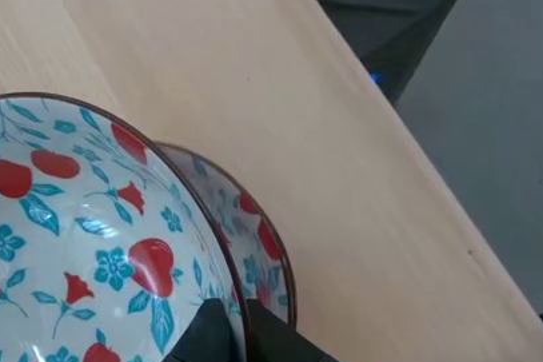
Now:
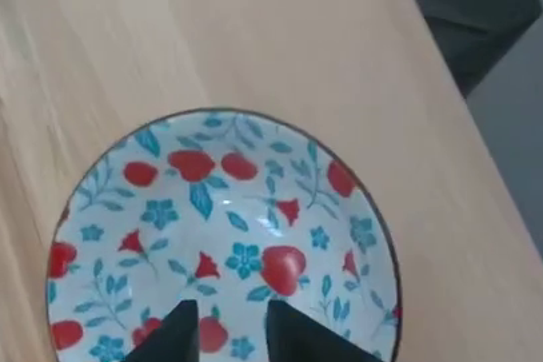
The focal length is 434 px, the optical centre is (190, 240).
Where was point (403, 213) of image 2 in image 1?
[324, 202]
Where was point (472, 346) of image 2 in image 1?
[407, 319]
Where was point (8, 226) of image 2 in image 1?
out of view
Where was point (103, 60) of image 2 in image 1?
hidden
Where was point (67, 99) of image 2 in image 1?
out of view
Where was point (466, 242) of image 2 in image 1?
[385, 221]
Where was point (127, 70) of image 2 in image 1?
hidden
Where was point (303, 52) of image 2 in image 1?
[210, 64]
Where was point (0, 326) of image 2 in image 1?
out of view
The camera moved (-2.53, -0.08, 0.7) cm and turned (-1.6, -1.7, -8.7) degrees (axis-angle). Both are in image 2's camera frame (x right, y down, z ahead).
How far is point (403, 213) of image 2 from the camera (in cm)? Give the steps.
In image 1: (324, 202)
Lens distortion: small
Without the rotation = (324, 202) rotated by (1.6, 1.7, 8.7) degrees = (344, 211)
Shift in x = 344 - 403 = -59 px
Pixels from centre = 344 - 190 = 154 px
Depth = (focal length * move right - pixels from centre * move ahead) / shift = (434 * (-2.53) - 154 * 0.7) / (-59) = (-1098.02 - 107.8) / (-59) = -1205.82 / (-59) = 20.4 cm
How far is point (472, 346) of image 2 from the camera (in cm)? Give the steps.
In image 1: (407, 319)
Lens distortion: small
Without the rotation = (407, 319) rotated by (1.6, 1.7, 8.7) degrees = (408, 341)
Shift in x = 408 - 472 = -64 px
Pixels from centre = 408 - 190 = 218 px
Depth = (focal length * move right - pixels from centre * move ahead) / shift = (434 * (-2.53) - 218 * 0.7) / (-64) = (-1098.02 - 152.6) / (-64) = -1250.62 / (-64) = 19.5 cm
